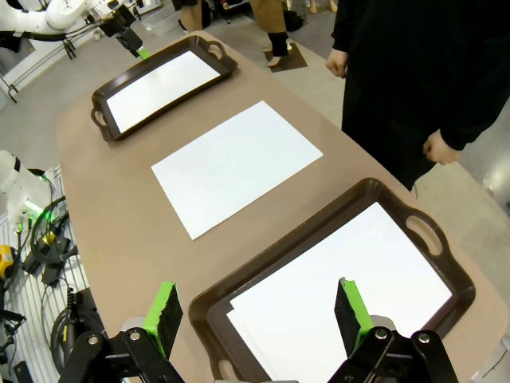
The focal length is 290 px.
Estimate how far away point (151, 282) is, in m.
0.469
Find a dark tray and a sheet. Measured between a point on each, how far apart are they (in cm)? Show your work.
Dark tray: pixel (221, 342), depth ~ 40.1 cm
Sheet: pixel (215, 175), depth ~ 55.8 cm
Offset in the image plane ~ 26.6 cm
Depth offset = 55.8 - 40.1 = 15.7 cm
Straight-line distance = sqrt(offset in the image plane**2 + depth offset**2) = sqrt(26.6**2 + 15.7**2) = 30.9 cm
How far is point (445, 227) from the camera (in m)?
1.313
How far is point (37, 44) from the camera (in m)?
2.808
